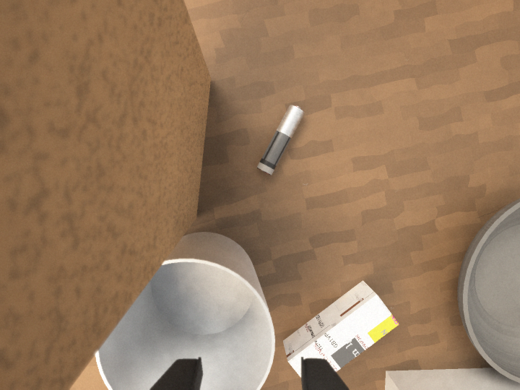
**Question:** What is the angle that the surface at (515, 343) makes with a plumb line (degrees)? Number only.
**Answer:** 54

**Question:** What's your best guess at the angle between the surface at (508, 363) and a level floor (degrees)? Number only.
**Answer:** 58

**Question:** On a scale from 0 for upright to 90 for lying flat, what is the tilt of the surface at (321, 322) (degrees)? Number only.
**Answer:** 0

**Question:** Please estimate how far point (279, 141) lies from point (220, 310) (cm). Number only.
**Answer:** 11.5

